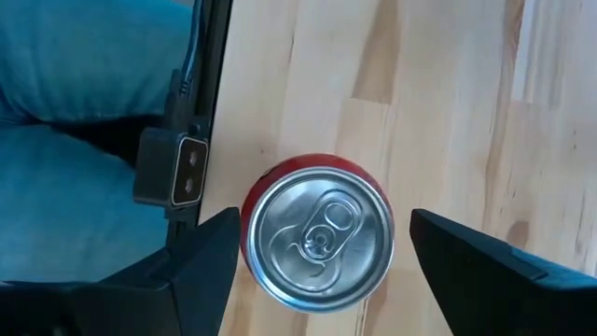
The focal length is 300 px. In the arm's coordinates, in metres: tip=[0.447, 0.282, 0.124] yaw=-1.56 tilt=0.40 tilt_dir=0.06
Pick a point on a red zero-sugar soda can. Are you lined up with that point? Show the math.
Red zero-sugar soda can: at (317, 232)
Where the gripper would land: (332, 219)
Error right in the picture ~ -0.006 m
Error up in the picture ~ -0.005 m
Picture right, in the arm's axes = (cos(yaw), sin(yaw)) = (cos(-1.56), sin(-1.56)) = (0.011, -1.000)
Picture up, in the arm's axes = (-sin(yaw), cos(yaw)) = (1.000, 0.011)
Move = error right * picture right + error up * picture up = -0.006 * (0.011, -1.000) + (-0.005) * (1.000, 0.011) = (-0.005, 0.006) m
Target = tip + move = (0.447, 0.282) + (-0.005, 0.006) = (0.442, 0.288) m
Distance to move = sqrt((-0.005)**2 + 0.006**2) = 0.008 m
Lined up (within 0.02 m)? 0.008 < 0.02, so yes
